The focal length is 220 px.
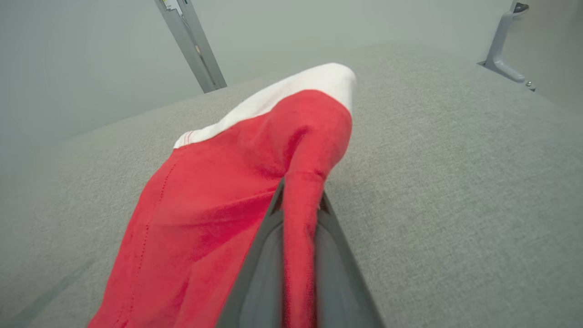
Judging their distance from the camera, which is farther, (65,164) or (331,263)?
(65,164)

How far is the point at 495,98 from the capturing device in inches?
9.43

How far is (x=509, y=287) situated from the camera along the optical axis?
0.418 ft

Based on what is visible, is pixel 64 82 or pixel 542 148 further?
pixel 64 82

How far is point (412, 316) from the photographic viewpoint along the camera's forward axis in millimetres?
130

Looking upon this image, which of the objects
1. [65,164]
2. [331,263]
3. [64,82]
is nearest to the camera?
[331,263]

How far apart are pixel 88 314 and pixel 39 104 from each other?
75.5 cm

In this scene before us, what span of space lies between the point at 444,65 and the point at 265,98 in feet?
1.001

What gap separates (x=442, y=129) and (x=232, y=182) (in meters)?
0.209

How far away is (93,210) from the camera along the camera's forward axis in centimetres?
22.9

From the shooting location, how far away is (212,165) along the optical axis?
139 mm

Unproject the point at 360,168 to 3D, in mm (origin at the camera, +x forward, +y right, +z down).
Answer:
(204, 63, 6)

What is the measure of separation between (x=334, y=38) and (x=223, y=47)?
0.318 meters

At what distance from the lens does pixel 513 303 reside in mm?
121

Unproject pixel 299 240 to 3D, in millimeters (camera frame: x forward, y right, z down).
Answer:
(67, 3, 23)

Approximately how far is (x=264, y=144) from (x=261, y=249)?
61 mm

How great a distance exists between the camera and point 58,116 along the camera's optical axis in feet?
2.057

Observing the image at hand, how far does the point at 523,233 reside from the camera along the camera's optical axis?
14.5 cm

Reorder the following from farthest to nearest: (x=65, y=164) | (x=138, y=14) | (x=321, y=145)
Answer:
(x=138, y=14), (x=65, y=164), (x=321, y=145)

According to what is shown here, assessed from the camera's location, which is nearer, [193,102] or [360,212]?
[360,212]

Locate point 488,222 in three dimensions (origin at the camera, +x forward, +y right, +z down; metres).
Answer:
(0.155, 0.139, 0.042)

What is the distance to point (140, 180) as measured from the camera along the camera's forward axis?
9.66 inches

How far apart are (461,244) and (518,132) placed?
13.7cm
